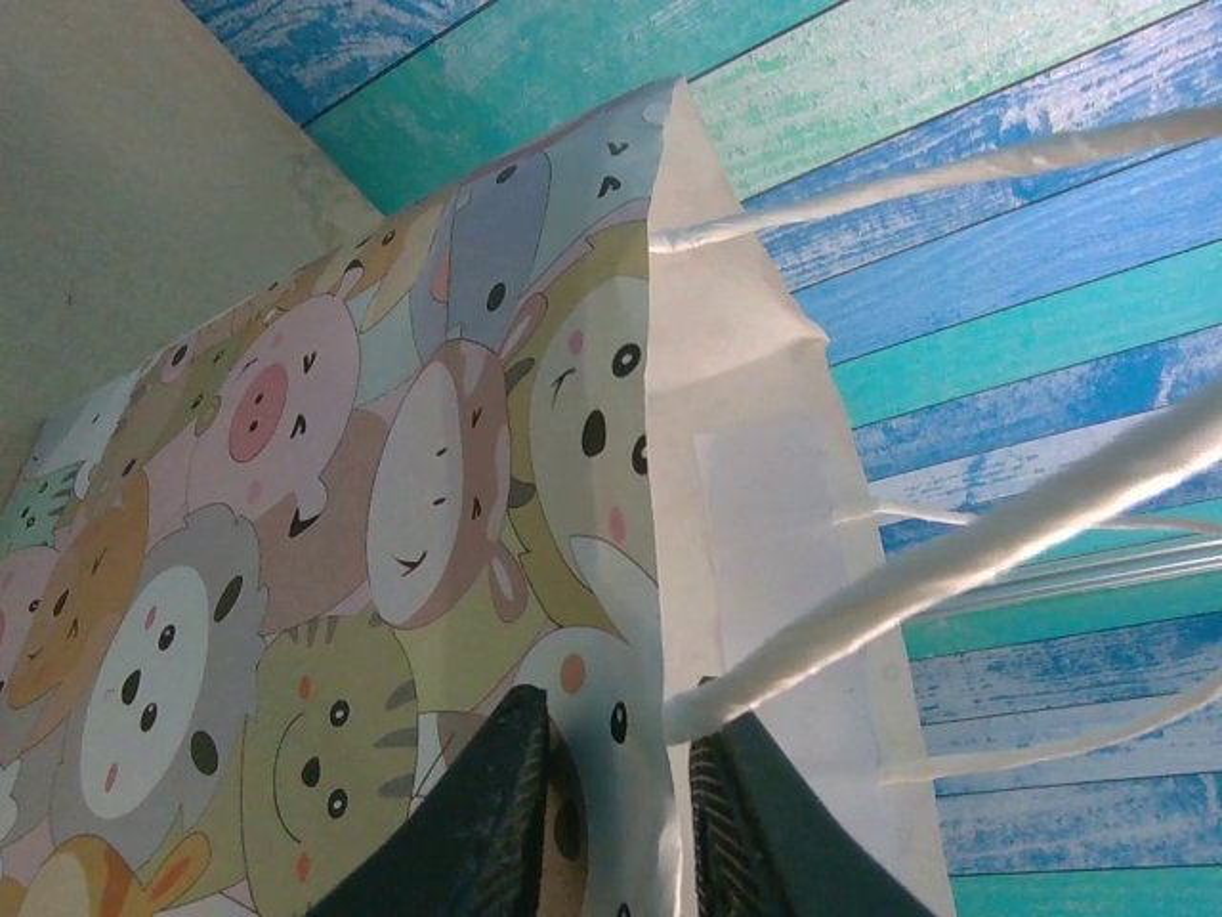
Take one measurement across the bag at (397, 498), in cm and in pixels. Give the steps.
Physical span ≈ 28.5 cm
Opposite edges: (14, 498), (863, 498)
Span in the image = 863 − 14 = 849 px
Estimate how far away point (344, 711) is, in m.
0.127
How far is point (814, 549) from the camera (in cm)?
23.7
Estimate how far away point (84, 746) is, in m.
0.161
